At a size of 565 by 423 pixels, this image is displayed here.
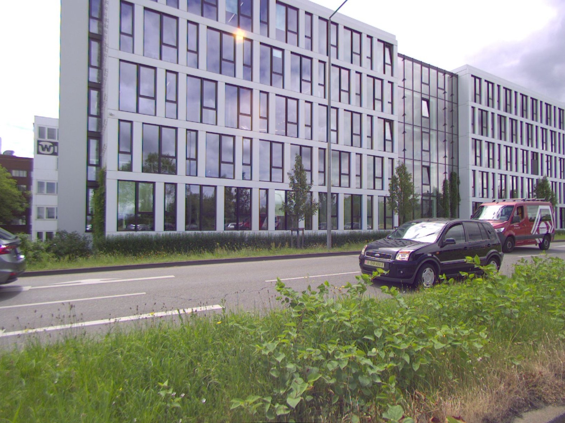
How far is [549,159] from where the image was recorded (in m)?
49.8

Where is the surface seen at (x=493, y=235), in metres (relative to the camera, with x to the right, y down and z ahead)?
(5.43, 0.61, 8.94)

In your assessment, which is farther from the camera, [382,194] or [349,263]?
[382,194]

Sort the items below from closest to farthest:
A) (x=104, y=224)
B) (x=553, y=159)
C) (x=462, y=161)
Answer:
(x=104, y=224)
(x=462, y=161)
(x=553, y=159)

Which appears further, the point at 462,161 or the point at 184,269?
the point at 462,161

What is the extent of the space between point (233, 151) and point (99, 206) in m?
9.22

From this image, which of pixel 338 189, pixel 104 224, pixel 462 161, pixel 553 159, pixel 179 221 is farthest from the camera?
pixel 553 159

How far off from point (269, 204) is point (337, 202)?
6654mm

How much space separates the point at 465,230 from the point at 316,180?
19.9 m

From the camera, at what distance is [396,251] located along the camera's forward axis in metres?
8.06

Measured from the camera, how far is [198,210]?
23395mm

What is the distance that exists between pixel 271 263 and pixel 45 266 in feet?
19.2

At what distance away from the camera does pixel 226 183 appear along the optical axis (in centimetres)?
2449

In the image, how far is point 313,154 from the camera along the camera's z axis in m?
28.2

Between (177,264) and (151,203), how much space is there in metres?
12.8

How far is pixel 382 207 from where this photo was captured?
1278 inches

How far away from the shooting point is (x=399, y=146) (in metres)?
35.6

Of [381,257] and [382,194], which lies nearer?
[381,257]

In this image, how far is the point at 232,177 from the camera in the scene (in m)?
24.6

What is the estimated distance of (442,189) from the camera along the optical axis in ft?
128

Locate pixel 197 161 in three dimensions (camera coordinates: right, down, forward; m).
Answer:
(-5.68, -3.20, 23.30)

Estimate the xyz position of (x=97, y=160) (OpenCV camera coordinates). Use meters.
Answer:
(-13.60, -3.62, 25.63)

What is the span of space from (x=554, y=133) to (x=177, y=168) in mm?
55832
